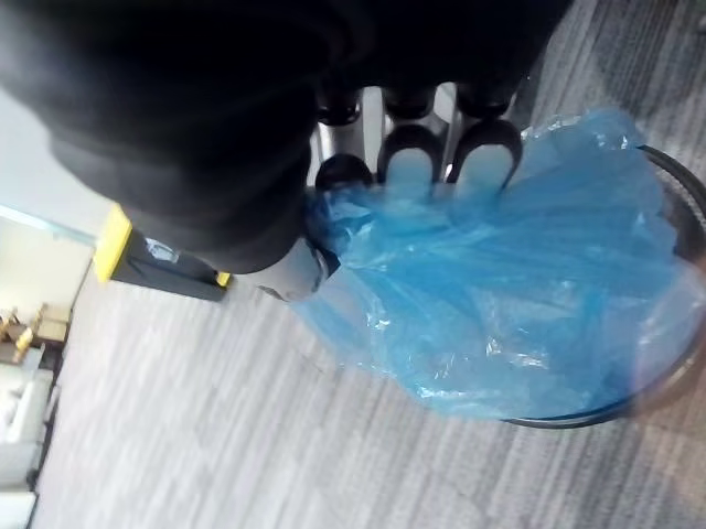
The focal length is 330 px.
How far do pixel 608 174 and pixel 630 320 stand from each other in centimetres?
4.7

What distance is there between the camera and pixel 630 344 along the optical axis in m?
0.11

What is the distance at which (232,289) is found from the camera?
49.91 inches

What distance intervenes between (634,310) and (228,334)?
1.15m

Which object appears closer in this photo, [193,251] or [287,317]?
[193,251]

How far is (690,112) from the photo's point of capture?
44.6cm

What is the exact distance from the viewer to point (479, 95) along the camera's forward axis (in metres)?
0.08

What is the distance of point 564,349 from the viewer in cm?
11.9

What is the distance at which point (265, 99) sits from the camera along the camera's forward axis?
53 millimetres

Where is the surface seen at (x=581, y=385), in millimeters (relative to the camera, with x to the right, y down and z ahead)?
(85, 39, 118)

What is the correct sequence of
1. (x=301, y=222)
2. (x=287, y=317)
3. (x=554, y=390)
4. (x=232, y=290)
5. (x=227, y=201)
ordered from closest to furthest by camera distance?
1. (x=227, y=201)
2. (x=301, y=222)
3. (x=554, y=390)
4. (x=287, y=317)
5. (x=232, y=290)

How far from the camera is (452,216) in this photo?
96mm

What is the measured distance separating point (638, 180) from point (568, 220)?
30 millimetres

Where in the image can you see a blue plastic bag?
(528,298)

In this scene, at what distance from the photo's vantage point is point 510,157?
3.58 inches

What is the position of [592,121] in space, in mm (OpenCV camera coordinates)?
(86, -53, 113)

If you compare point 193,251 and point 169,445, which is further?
point 169,445

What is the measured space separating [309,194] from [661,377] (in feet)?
0.40
